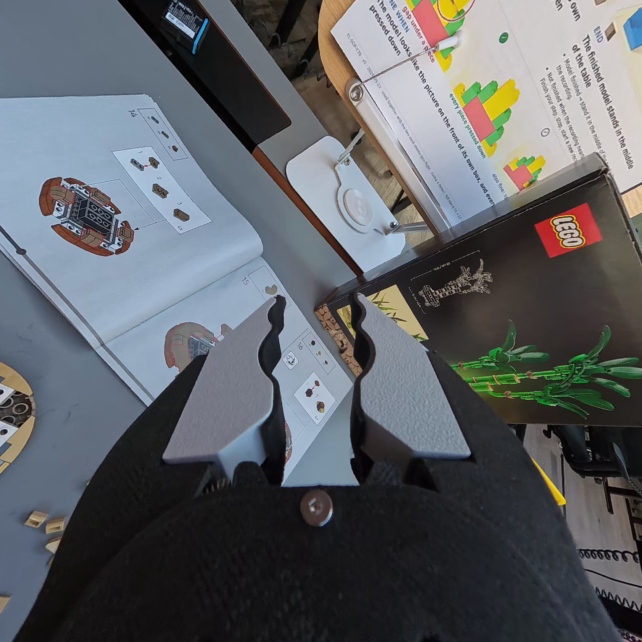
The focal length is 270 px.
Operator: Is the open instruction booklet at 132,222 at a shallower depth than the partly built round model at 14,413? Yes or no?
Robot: No
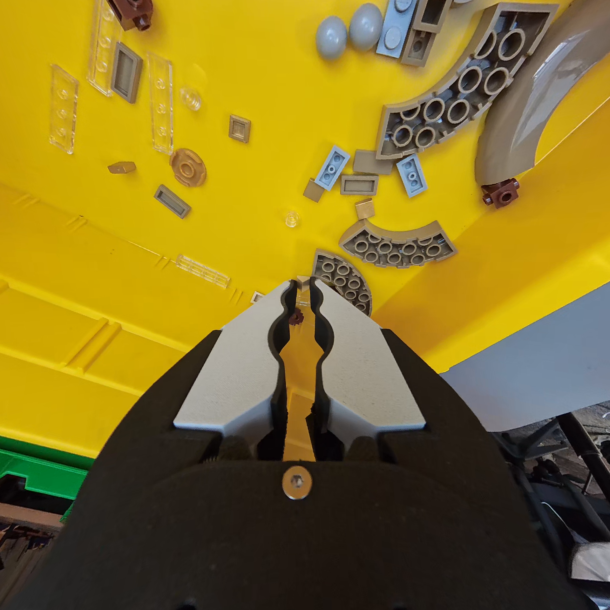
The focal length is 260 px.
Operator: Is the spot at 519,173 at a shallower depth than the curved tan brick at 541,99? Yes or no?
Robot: No
